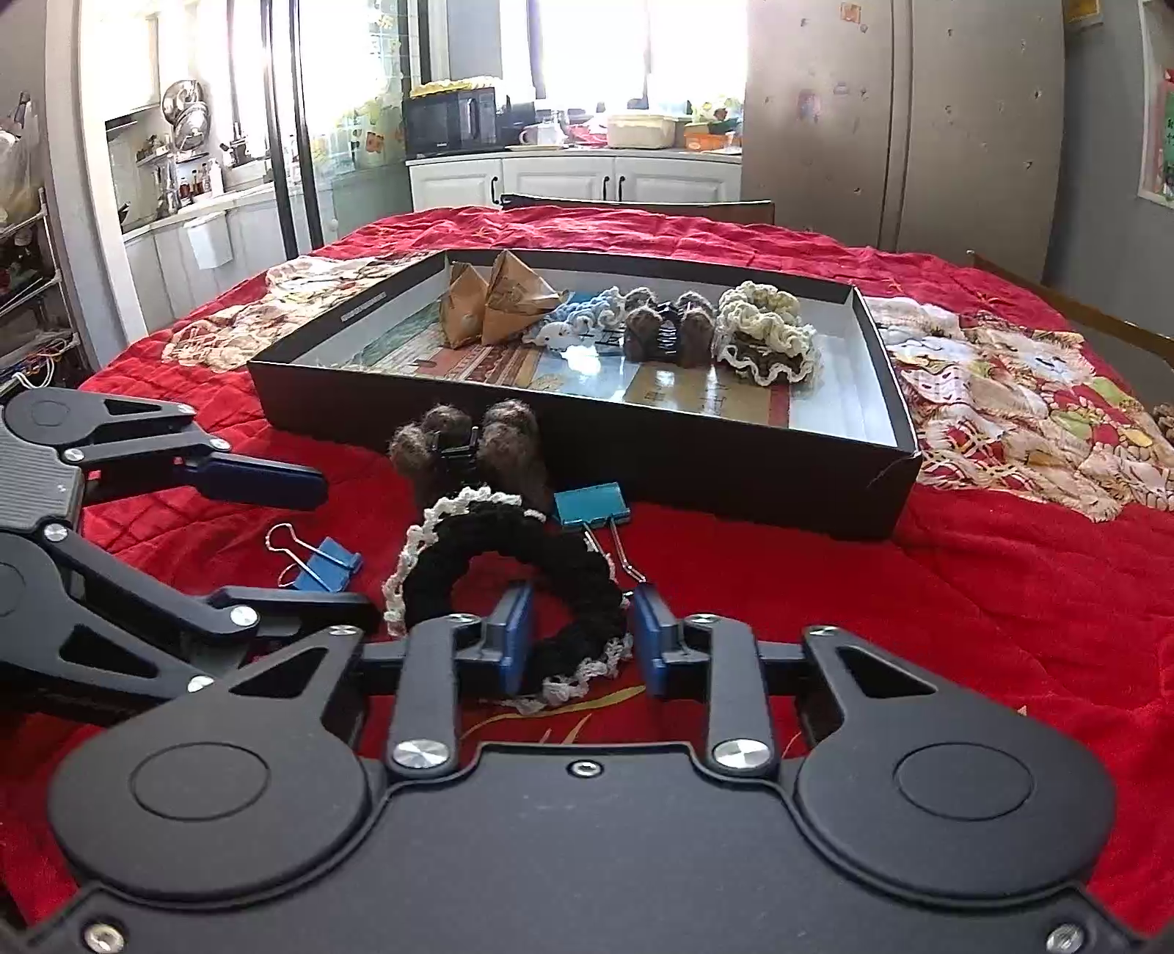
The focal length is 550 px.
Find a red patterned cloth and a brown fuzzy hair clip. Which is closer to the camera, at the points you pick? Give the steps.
Red patterned cloth: at (1041, 607), depth ≈ 15.0 cm
Brown fuzzy hair clip: at (446, 455), depth ≈ 18.8 cm
Depths: 15.0 < 18.8
Answer: red patterned cloth
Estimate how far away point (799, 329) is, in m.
0.27
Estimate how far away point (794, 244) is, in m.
0.56
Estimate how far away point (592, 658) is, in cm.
14.6
